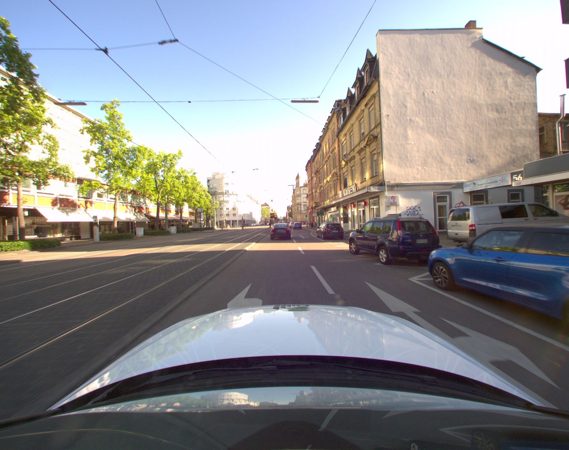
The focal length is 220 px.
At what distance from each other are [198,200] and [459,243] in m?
50.7

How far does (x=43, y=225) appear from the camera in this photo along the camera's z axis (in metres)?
26.0

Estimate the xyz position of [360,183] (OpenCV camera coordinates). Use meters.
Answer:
(7.60, -4.06, 21.85)

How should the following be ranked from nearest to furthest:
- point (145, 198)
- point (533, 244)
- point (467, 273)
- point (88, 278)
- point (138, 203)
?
point (533, 244) < point (467, 273) < point (88, 278) < point (145, 198) < point (138, 203)

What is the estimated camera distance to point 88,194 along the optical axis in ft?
98.5

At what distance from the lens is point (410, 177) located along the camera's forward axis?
54.4ft

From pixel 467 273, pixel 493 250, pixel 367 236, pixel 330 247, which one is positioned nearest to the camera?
pixel 493 250

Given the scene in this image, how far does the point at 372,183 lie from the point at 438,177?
15.5 feet

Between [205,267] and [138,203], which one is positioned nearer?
[205,267]

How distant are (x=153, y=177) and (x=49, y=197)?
1278 cm

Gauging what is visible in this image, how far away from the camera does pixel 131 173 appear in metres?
29.4

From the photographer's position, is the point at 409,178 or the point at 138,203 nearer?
the point at 409,178

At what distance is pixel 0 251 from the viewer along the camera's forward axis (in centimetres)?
1663

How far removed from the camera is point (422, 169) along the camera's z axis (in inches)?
653

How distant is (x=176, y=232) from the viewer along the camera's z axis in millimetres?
45588

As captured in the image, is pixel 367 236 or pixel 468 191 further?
pixel 468 191

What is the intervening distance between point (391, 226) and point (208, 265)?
661 centimetres

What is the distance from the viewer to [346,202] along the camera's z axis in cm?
2617

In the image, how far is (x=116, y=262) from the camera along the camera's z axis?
32.0 feet

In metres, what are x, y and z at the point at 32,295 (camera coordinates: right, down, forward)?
(-5.84, 1.60, 5.28)

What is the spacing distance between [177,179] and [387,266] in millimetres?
41903

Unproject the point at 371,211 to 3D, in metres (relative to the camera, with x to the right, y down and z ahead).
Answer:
(7.72, -1.14, 19.34)

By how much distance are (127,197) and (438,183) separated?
42843 millimetres
